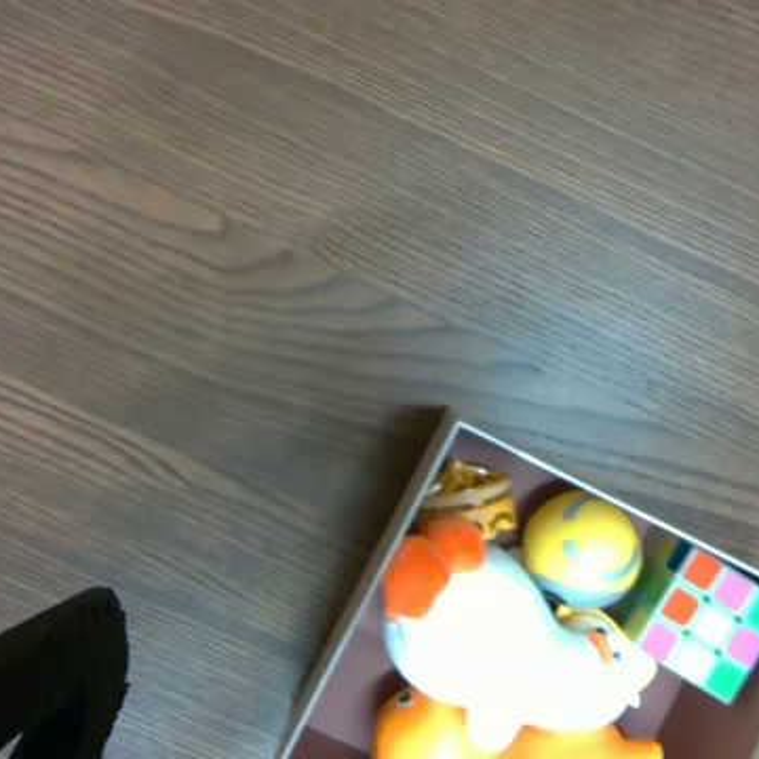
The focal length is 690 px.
From the fingertips, how far forward (along the gripper axis) is the yellow spoked toy located at x=580, y=538?
A) 12cm B) 19cm C) 7cm

B

Relative to my fingertips, how far to the side is the yellow spoked toy located at x=580, y=538?
A) 5cm to the left B) 5cm to the right

B

